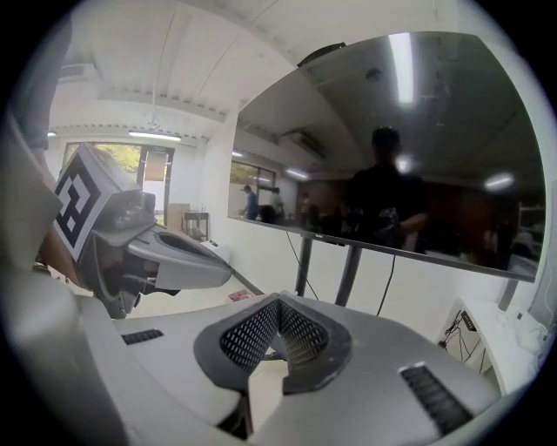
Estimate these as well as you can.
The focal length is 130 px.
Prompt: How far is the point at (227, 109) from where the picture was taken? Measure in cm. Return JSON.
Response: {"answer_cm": 195.7}

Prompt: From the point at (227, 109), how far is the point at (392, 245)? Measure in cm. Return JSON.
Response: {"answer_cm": 308.0}

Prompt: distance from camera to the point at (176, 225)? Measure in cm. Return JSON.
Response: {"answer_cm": 297.9}

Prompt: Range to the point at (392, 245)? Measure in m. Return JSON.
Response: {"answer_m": 0.234}

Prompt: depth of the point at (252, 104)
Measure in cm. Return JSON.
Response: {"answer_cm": 59.2}

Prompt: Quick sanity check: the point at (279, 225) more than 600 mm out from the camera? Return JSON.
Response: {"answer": false}

